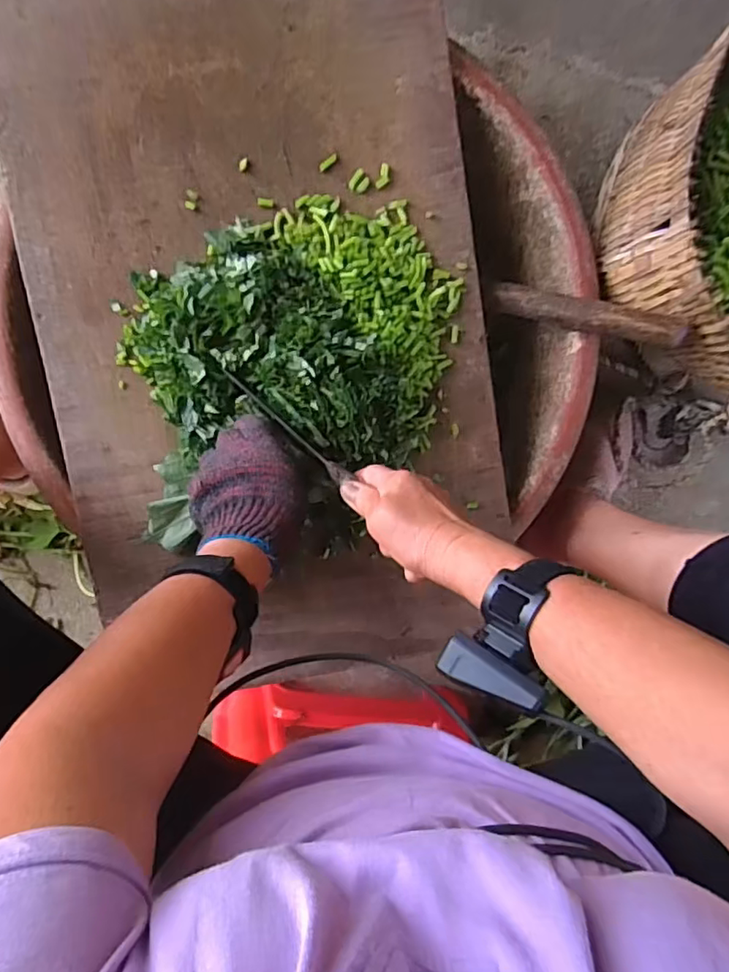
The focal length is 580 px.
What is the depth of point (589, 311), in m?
0.582
